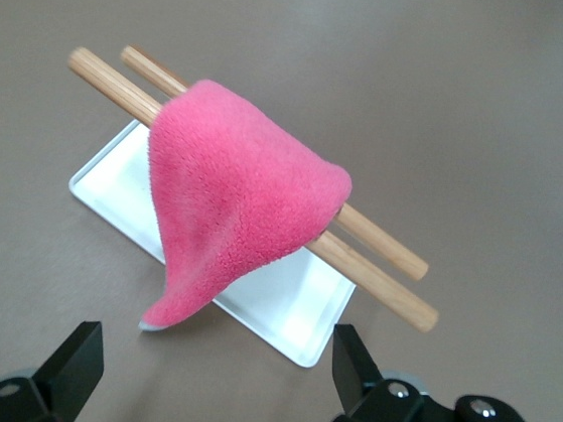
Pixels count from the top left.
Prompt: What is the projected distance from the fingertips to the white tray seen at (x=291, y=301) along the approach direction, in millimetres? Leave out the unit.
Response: 151

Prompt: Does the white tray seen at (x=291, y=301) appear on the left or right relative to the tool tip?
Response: right

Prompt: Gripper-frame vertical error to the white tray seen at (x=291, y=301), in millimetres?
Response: down by 47

